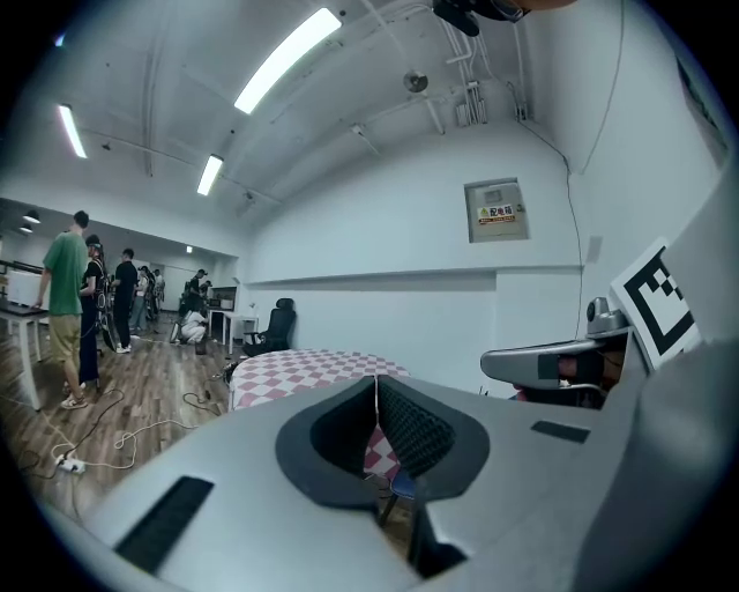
> How much is the distance from the surface at 381,193 to the surface at 418,184 in meters?
0.42
> Depth of the surface at 418,184 from the viewer in meters?
1.52
> What's the distance from my viewpoint to the surface at 456,323 in meters?
1.35
